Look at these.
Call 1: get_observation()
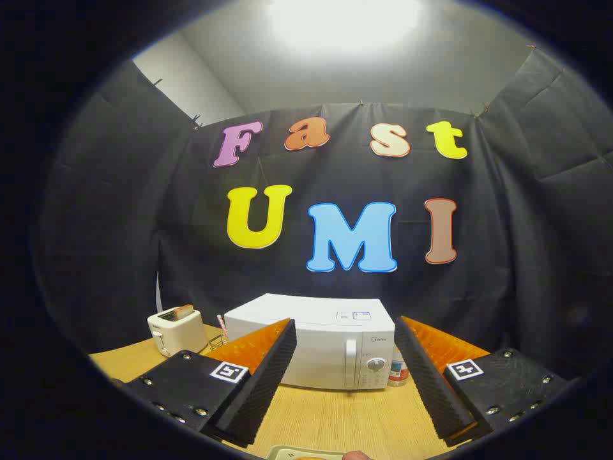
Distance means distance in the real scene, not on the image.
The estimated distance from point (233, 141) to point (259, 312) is 39.9 inches.
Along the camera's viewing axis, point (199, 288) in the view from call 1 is 34.6 inches out.
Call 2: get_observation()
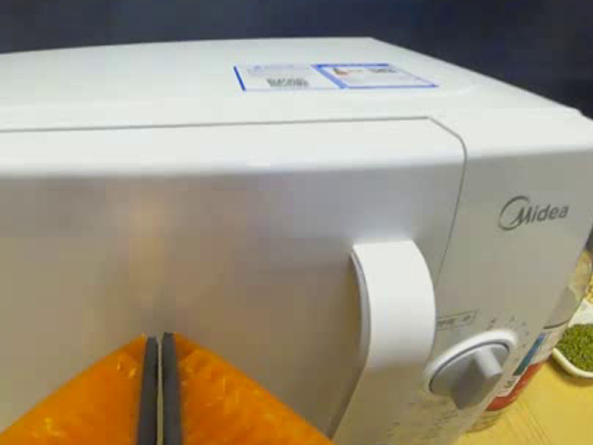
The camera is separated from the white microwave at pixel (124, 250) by 5.0 inches.
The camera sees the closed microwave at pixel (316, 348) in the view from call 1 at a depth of 14.6 inches.
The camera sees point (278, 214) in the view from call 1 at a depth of 34.5 inches.
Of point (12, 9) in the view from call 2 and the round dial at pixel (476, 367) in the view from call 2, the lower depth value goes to the round dial at pixel (476, 367) in the view from call 2.
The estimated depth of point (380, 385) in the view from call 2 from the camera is 5.5 inches.
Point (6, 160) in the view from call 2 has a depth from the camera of 4.3 inches.
